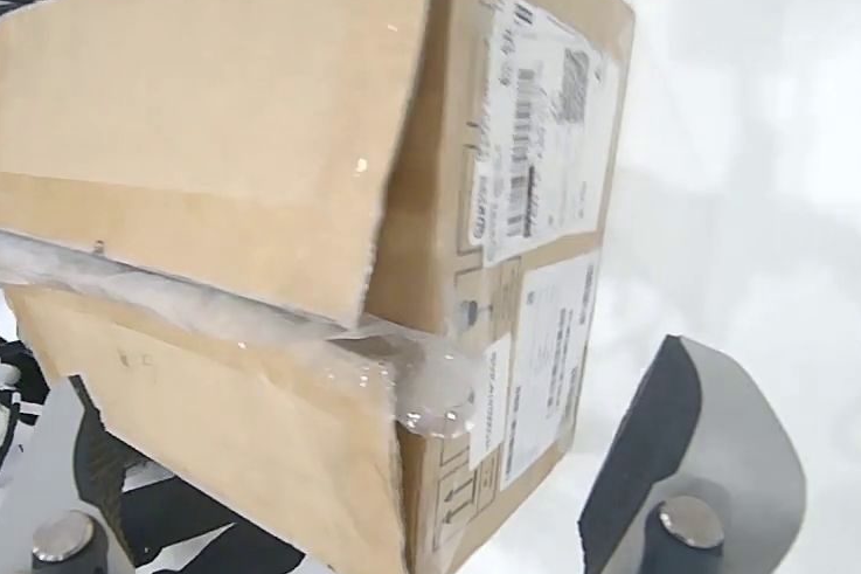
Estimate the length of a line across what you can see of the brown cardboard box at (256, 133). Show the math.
Actual size ≈ 31.6 cm
Endpoints: (50, 0), (585, 346)
Size in pixels = √((585 − 50)² + (346 − 0)²) = 637 px
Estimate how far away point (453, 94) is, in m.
0.154
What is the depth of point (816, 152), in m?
0.224
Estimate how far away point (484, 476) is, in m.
0.235
